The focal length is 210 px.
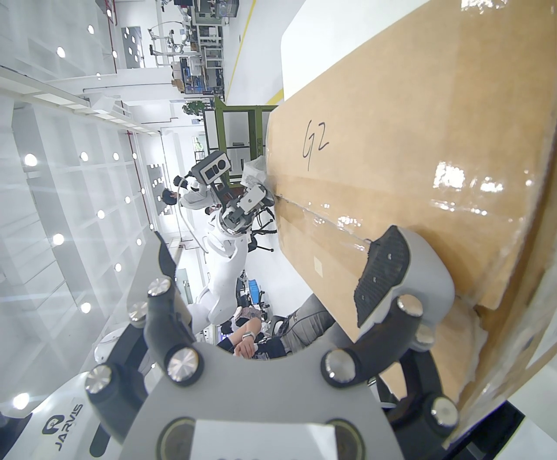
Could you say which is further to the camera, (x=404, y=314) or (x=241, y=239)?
(x=241, y=239)

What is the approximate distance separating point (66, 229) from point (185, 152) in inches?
133.08

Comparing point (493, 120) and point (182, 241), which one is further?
point (182, 241)

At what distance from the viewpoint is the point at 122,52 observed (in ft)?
15.91

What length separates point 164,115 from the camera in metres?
5.72

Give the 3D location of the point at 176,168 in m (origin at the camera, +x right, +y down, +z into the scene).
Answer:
(-2.897, -1.665, 6.093)

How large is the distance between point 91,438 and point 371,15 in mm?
767

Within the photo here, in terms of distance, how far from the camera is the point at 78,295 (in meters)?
3.97

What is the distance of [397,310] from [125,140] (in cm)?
766.9

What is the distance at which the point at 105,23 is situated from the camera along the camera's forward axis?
4.59 m

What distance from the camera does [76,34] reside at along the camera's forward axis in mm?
3940

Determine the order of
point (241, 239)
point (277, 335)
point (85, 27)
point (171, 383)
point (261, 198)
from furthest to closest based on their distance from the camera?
point (85, 27), point (277, 335), point (241, 239), point (261, 198), point (171, 383)

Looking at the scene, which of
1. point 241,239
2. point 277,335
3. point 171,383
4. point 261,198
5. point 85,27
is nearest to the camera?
point 171,383

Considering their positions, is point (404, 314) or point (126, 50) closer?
point (404, 314)

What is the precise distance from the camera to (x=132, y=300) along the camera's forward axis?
0.08 m

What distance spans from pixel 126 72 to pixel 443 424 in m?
6.80

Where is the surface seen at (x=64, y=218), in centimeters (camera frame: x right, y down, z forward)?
(-419.1, -11.9, 389.5)

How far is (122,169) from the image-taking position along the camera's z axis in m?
5.63

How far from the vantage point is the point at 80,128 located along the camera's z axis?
4.45m

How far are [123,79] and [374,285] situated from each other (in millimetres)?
6734

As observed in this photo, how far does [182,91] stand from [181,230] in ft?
12.16

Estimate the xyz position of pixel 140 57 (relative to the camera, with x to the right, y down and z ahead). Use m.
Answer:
(-3.387, -4.256, 4.901)

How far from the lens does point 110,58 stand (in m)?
4.89
